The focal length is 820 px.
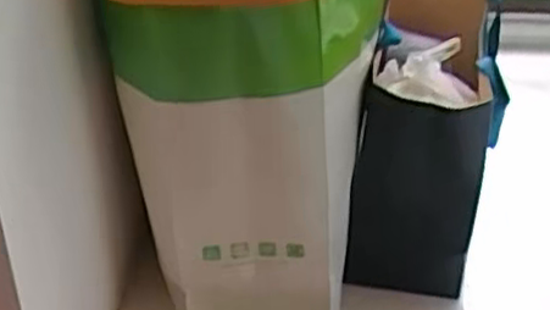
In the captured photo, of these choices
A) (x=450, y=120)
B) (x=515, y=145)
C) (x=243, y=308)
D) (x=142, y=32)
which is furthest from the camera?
(x=515, y=145)

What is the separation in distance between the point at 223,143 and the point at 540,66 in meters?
0.689

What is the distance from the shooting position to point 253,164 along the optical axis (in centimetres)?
74.6

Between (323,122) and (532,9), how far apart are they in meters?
0.679

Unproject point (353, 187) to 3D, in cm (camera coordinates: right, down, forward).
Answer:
(7.6, 3.1, 80.2)

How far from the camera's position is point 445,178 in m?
0.800

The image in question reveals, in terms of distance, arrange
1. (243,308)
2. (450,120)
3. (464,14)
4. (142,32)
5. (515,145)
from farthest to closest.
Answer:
1. (515,145)
2. (464,14)
3. (243,308)
4. (450,120)
5. (142,32)

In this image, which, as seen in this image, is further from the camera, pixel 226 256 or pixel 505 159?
pixel 505 159

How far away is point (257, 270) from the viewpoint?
813 mm

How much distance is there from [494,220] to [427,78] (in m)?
0.712

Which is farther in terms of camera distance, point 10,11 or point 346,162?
point 346,162

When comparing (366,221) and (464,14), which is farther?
(464,14)

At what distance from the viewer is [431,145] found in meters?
0.772

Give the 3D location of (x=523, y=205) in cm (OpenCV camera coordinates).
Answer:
(44.6, 9.1, 149.1)

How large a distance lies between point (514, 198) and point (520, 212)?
0.140 ft

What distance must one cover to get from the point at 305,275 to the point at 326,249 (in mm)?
38

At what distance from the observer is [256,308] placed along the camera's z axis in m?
0.835

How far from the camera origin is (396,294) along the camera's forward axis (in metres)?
0.911

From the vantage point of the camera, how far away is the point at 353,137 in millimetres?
770

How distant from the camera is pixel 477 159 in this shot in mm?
789

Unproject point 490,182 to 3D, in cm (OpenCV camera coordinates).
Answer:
(37.9, 4.8, 145.7)

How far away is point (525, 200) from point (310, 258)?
2.611ft

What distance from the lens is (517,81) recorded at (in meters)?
1.255
